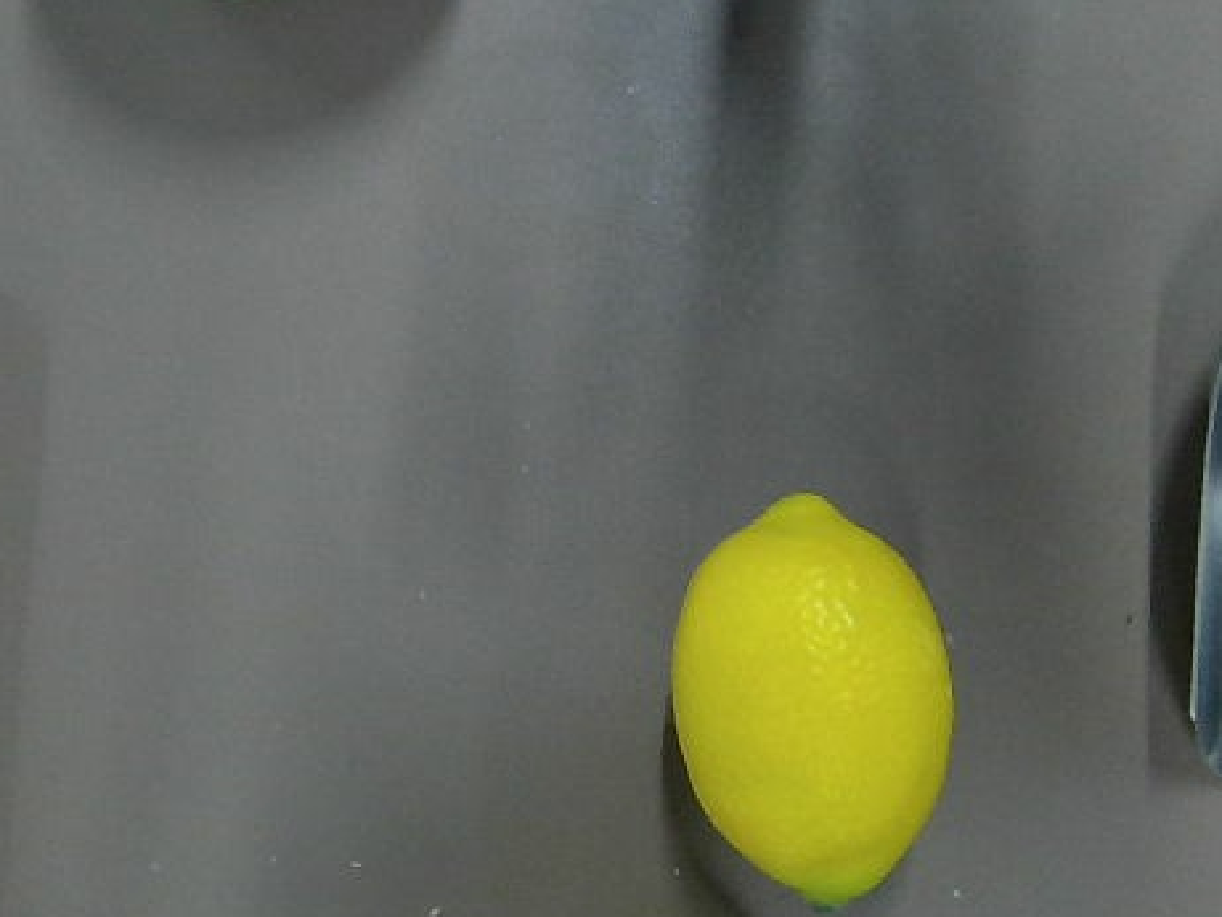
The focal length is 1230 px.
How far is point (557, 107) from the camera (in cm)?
35.5
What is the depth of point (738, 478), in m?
0.34
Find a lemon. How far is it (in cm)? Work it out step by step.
Pixel: (812, 682)
Edges: (693, 578), (929, 814)
Apparent size = √((929 - 693)² + (814 - 578)²) = 334 px
Real size ≈ 7.3 cm
Distance from the camera = focal length · real size / apparent size = 1230 · 7.3 / 334 = 26.9 cm
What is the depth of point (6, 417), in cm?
35.6
